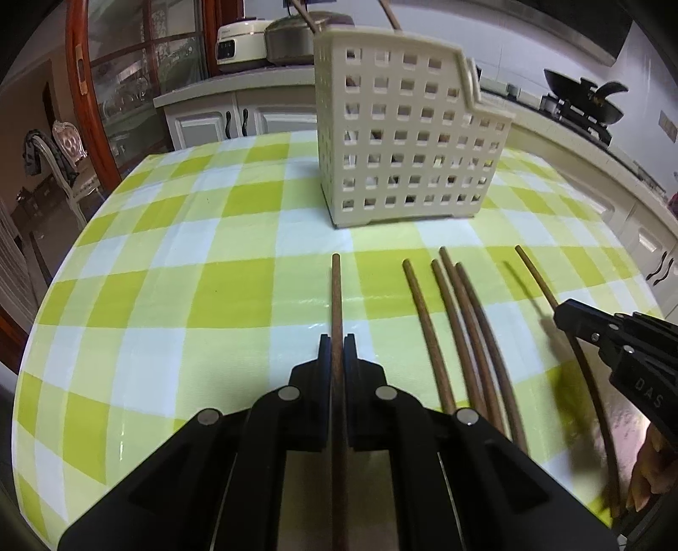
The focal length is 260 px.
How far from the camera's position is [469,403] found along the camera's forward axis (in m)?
0.12

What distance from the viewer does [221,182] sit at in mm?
266

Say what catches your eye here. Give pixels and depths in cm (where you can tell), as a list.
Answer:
- cream perforated basket [403, 140]: 15.5 cm
- wooden-framed glass cabinet [127, 85]
- chair [55, 161]
- rice cooker [240, 43]
- black wok [584, 93]
- chopstick [337, 297]: 15.5 cm

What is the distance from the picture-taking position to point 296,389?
0.08 meters

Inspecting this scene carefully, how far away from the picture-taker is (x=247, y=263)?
7.19 inches

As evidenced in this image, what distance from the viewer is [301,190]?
9.69 inches

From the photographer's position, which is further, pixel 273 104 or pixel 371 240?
pixel 273 104

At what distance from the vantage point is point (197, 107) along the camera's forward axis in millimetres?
621

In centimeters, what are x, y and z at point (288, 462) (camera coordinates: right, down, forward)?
(-2.4, 8.7, 10.1)

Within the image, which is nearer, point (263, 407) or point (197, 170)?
point (263, 407)

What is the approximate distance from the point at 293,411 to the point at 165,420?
3.89 inches

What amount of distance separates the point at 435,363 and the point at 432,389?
0.050 feet

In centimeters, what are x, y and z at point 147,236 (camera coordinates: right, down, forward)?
(-18.9, -4.2, 20.8)

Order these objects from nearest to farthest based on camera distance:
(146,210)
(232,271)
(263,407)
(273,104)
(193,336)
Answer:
(263,407), (193,336), (232,271), (146,210), (273,104)

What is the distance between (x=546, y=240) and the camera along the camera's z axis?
21.3 centimetres

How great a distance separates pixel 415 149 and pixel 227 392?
19.3cm

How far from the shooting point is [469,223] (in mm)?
219

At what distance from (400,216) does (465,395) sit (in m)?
0.14
